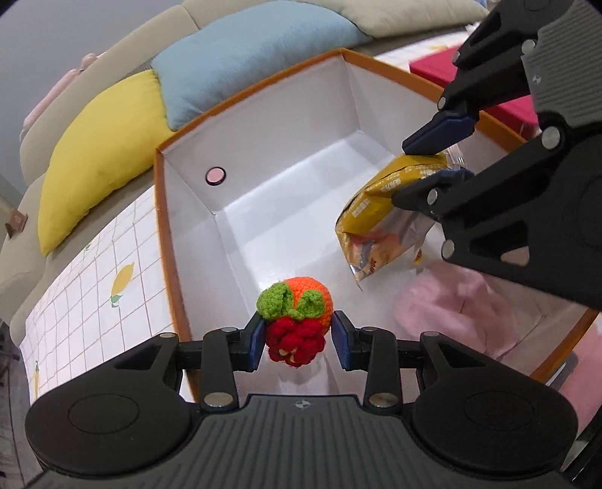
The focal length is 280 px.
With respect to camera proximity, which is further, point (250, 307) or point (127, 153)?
point (127, 153)

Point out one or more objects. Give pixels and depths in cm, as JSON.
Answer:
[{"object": "orange-rimmed white box", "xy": [263, 211], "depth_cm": 30.3}, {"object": "crocheted fruit toy", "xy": [297, 320], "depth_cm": 13.8}]

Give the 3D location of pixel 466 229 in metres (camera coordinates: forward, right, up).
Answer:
(0.082, 0.054, 0.007)

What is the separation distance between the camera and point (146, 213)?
37.9 cm

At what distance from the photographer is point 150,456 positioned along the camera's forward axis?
0.037 meters

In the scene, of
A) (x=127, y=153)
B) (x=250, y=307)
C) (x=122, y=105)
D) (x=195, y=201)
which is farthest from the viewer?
(x=122, y=105)

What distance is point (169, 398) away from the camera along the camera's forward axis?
5.6cm

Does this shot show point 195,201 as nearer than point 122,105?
Yes

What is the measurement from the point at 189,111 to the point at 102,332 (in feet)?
1.235

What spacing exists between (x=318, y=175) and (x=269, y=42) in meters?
0.321

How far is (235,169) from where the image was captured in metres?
0.294

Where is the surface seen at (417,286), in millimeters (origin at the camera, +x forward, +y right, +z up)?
(196, 86, -26)

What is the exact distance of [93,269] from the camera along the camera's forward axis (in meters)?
0.368

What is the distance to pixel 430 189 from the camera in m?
0.110

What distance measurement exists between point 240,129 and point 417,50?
1.405 feet

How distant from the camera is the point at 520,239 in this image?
6.2 cm

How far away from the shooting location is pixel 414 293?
194 millimetres

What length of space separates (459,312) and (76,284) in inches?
21.25
